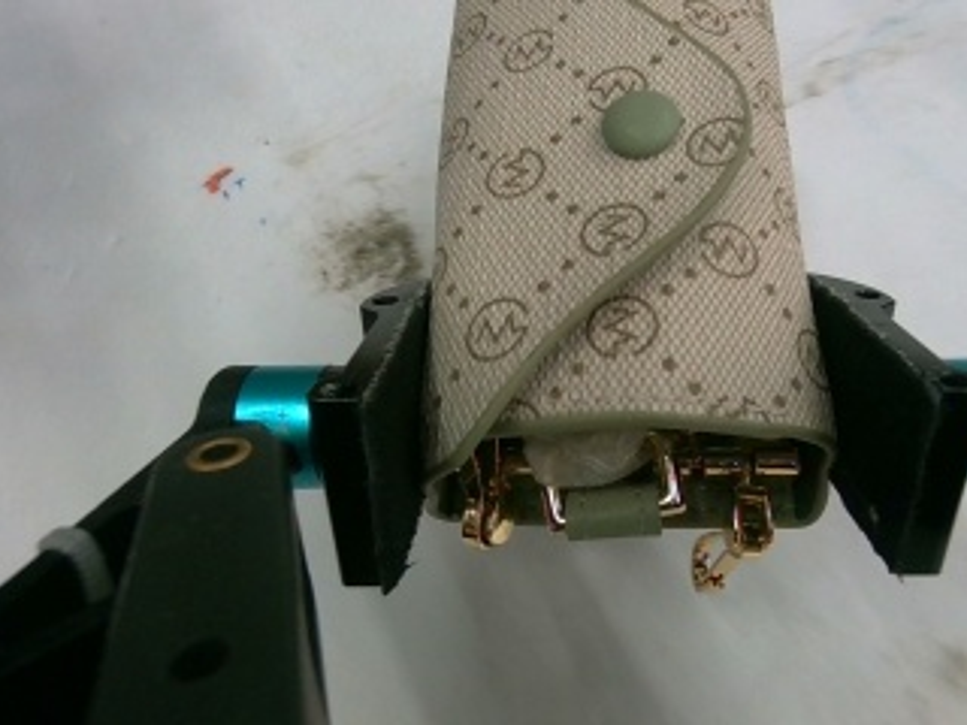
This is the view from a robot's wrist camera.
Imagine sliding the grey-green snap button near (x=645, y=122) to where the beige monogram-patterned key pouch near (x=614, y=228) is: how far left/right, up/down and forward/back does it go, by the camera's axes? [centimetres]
left by 0.4 centimetres, down by 1.5 centimetres and back by 0.3 centimetres
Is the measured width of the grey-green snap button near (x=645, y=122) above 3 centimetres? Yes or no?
no
